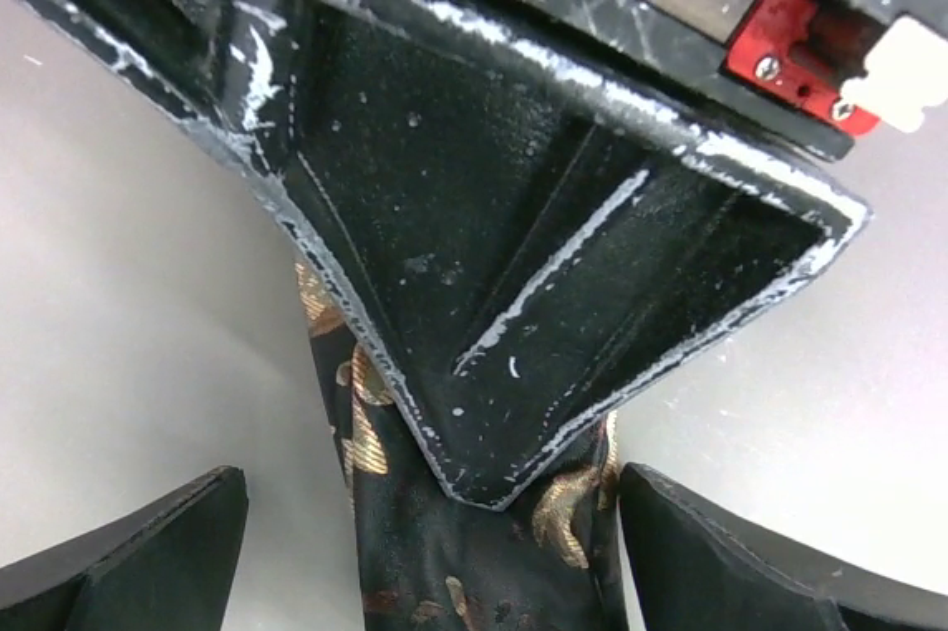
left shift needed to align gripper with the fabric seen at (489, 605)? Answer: no
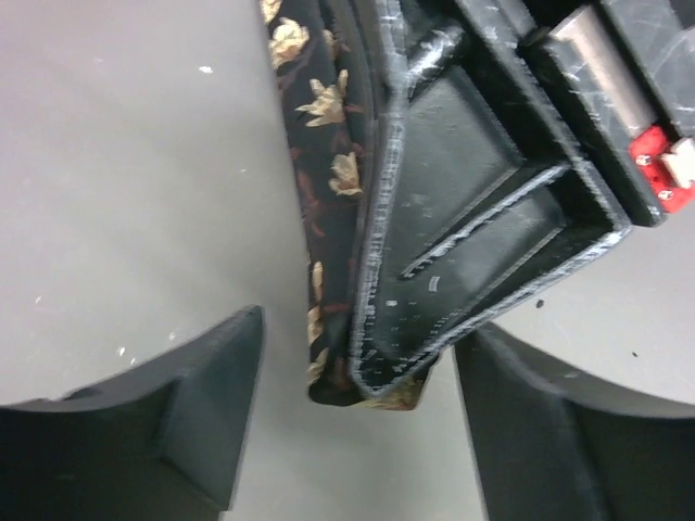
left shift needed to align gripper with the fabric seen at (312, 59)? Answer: yes
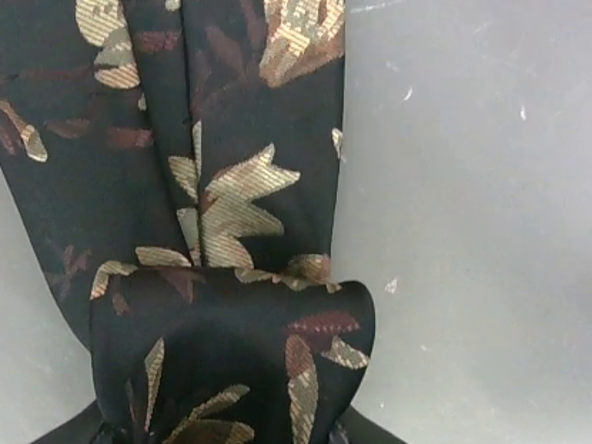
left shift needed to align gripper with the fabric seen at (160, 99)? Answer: yes
